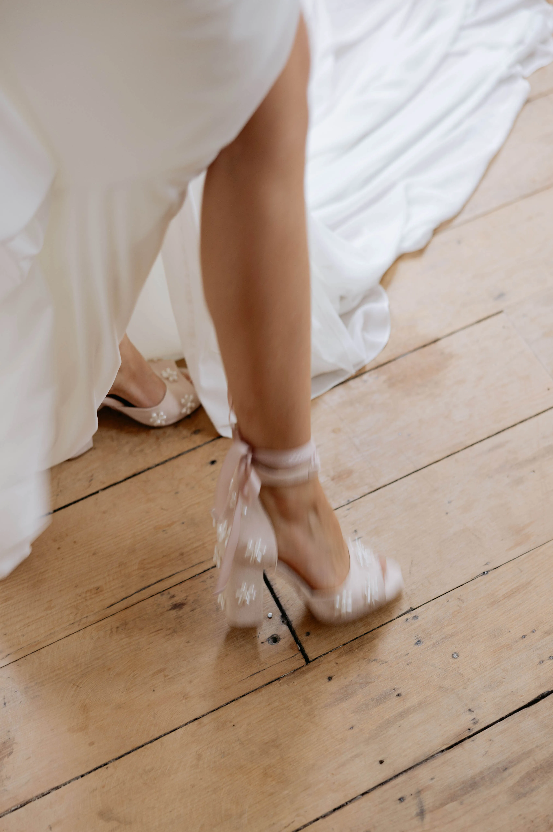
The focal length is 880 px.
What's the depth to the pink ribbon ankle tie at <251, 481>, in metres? 0.743m or so.
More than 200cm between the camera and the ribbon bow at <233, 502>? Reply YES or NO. NO
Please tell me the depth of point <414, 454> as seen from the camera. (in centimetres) Somewhere near 96.9cm.
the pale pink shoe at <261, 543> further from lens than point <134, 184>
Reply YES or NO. YES
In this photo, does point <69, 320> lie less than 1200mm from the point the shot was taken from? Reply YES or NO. YES
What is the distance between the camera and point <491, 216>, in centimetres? 115.9cm.
